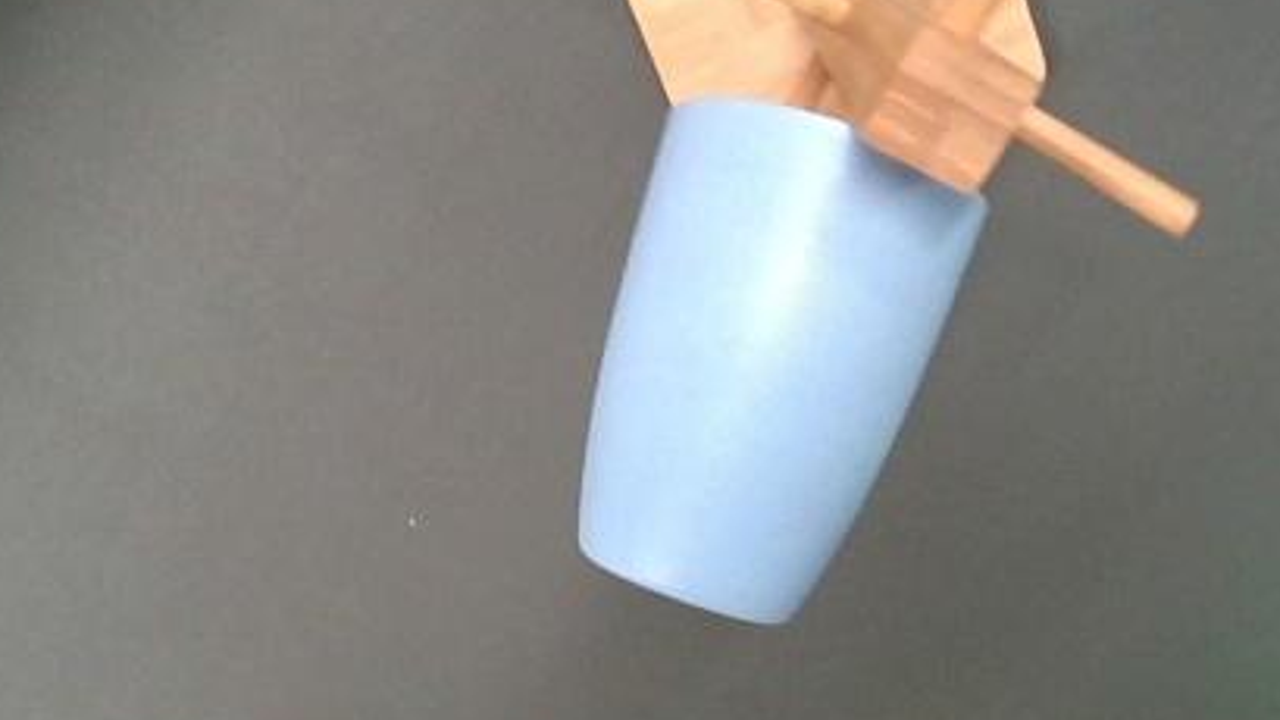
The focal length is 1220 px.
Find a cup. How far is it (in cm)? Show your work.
Position in the image: (796, 264)
Opposite edges: (682, 601), (841, 122)
Apparent size = sqrt((841 - 682)^2 + (601 - 122)^2) = 505 px
Actual size ≈ 10.7 cm
Depth = focal length * actual size / apparent size = 1220 * 10.7 / 505 = 25.8 cm
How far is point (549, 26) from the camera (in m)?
0.56
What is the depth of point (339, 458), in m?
0.65
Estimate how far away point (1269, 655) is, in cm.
63.3
